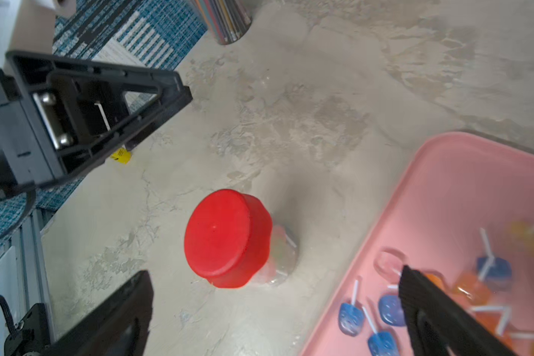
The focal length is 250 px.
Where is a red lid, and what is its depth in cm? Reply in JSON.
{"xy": [227, 236], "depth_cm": 19.2}
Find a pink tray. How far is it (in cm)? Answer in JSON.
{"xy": [472, 184], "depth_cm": 22.8}
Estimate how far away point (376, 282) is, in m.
0.225
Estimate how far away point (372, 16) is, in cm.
37.1
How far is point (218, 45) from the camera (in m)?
0.513
